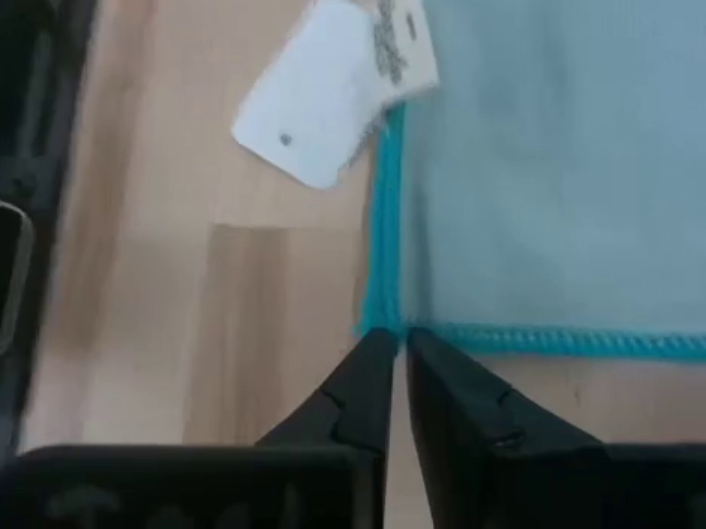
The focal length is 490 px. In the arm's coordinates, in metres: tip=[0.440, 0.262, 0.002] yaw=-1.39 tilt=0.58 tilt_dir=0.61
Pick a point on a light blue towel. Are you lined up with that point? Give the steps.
Light blue towel: at (600, 204)
Spot straight below the gripper: (402, 343)
Error right in the picture ≈ 0.046 m
Error up in the picture ≈ 0.032 m
Picture right, in the arm's axes = (cos(yaw), sin(yaw)) = (cos(-1.39), sin(-1.39)) = (0.180, -0.984)
Picture up, in the arm's axes = (-sin(yaw), cos(yaw)) = (0.984, 0.180)
Move = error right × picture right + error up × picture up = 0.046 × (0.180, -0.984) + 0.032 × (0.984, 0.180) = (0.040, -0.040) m
Target = tip + move = (0.440, 0.262) + (0.040, -0.040) = (0.480, 0.222) m
Distance to move = √(0.040² + (-0.040)²) = 0.057 m
Lined up (within 0.02 m)? 0.057 ≥ 0.02, so no
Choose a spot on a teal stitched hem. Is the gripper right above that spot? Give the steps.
Teal stitched hem: at (480, 339)
Spot straight below the gripper: (402, 343)
Error right in the picture ≈ 0.019 m
Error up in the picture ≈ 0.002 m
Picture right, in the arm's axes = (cos(yaw), sin(yaw)) = (cos(-1.39), sin(-1.39)) = (0.180, -0.984)
Picture up, in the arm's axes = (-sin(yaw), cos(yaw)) = (0.984, 0.180)
Move = error right × picture right + error up × picture up = 0.019 × (0.180, -0.984) + 0.002 × (0.984, 0.180) = (0.005, -0.018) m
Target = tip + move = (0.440, 0.262) + (0.005, -0.018) = (0.445, 0.244) m
Distance to move = √(0.005² + (-0.018)²) = 0.019 m
Lined up (within 0.02 m)? 0.019 < 0.02, so yes
